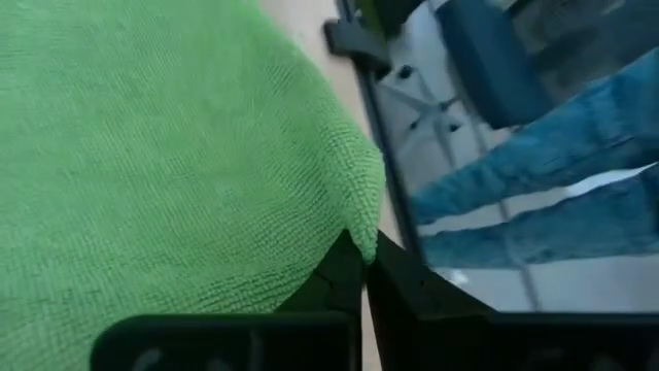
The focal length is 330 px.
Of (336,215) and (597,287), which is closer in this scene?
(336,215)

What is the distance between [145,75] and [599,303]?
2.576 m

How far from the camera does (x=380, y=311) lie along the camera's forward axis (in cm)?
8.2

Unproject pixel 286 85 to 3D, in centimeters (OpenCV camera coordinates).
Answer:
(-2.1, -4.9, 15.6)

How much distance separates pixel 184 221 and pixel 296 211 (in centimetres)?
4.4

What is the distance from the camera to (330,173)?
12.7 cm

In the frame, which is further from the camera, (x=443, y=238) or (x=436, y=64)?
(x=436, y=64)

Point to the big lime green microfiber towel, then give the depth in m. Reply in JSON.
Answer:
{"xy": [165, 155], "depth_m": 0.138}

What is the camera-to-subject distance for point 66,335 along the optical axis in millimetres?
104

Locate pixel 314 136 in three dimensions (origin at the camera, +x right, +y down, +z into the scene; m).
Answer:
(-0.007, -0.022, 0.139)

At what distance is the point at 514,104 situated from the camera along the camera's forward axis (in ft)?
3.607

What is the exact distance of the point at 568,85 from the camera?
1.370 metres

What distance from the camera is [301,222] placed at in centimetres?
13.6

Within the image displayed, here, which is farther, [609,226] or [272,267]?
[609,226]

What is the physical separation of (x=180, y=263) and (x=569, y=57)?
1.656 metres

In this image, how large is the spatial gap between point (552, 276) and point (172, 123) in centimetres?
217.4

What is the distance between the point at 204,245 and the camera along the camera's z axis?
131mm

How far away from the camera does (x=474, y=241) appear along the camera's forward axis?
42.92 inches
